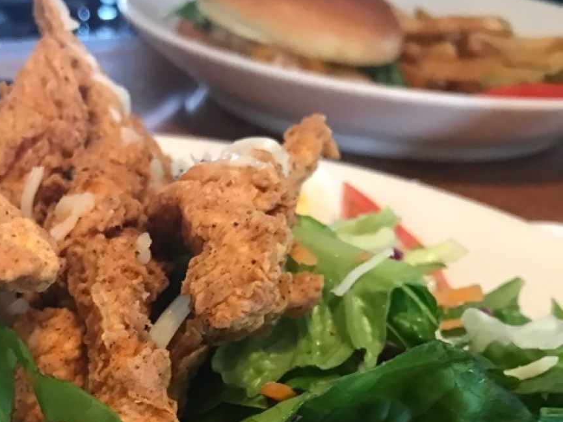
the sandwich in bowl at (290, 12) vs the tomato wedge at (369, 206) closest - the tomato wedge
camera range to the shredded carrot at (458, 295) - 18.4 in
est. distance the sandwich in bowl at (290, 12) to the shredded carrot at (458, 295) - 10.1 in
